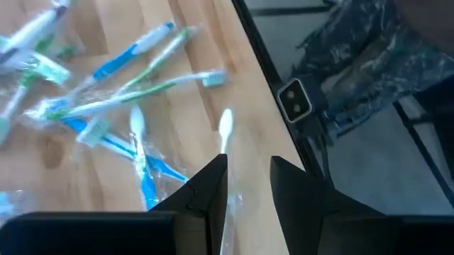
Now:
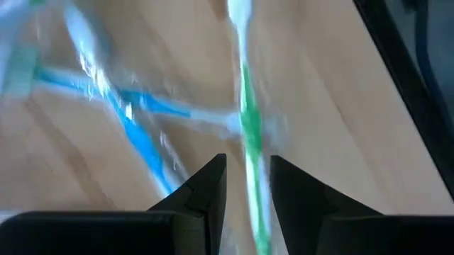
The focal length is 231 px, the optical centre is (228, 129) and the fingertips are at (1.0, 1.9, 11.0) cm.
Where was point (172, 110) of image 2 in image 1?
[174, 173]
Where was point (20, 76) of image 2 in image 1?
[94, 134]
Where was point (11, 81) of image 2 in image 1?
[88, 137]
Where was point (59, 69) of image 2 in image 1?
[116, 137]
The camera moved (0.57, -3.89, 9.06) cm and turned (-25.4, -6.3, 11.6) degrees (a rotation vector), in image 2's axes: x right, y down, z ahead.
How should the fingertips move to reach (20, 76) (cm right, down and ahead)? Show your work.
Match in image 1: (94, 134)
Lens distortion: small
With the camera's turn undone = (94, 134) rotated by (25.4, 6.3, -11.6) degrees = (112, 55)
Disparity in x = 112 − 20 = 92 px
Pixels from centre = 112 − 228 = -116 px
Depth = (focal length × move right − pixels from centre × move ahead) ÷ disparity = (231 × 0.57 − (-116) × 9.06) ÷ 92 = (131.67 − (-1050.96)) ÷ 92 = 1182.63 ÷ 92 = 12.9 cm
Right of the camera ≈ -11.8 cm
Down from the camera ≈ -3.0 cm
From the fingertips = (right, down, depth) − fingertips = (-11.8, -3.0, 12.9) − (1.0, 1.9, 11.0) = (-12.8, -4.9, 1.9) cm
Between the fingers? no
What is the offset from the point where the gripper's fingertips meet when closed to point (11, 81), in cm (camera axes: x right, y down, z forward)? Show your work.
Match in image 1: (88, 137)
Lens distortion: small
With the camera's turn undone = (88, 137) rotated by (25.4, 6.3, -11.6) degrees = (108, 59)
Disparity in x = 108 − 11 = 97 px
Pixels from centre = 108 − 228 = -120 px
Depth = (focal length × move right − pixels from centre × move ahead) ÷ disparity = (231 × 0.57 − (-120) × 9.06) ÷ 97 = (131.67 − (-1087.2)) ÷ 97 = 1218.87 ÷ 97 = 12.6 cm
Right of the camera ≈ -12.0 cm
Down from the camera ≈ -2.6 cm
From the fingertips = (right, down, depth) − fingertips = (-12.0, -2.6, 12.6) − (1.0, 1.9, 11.0) = (-13.0, -4.5, 1.6) cm
Between the fingers? no
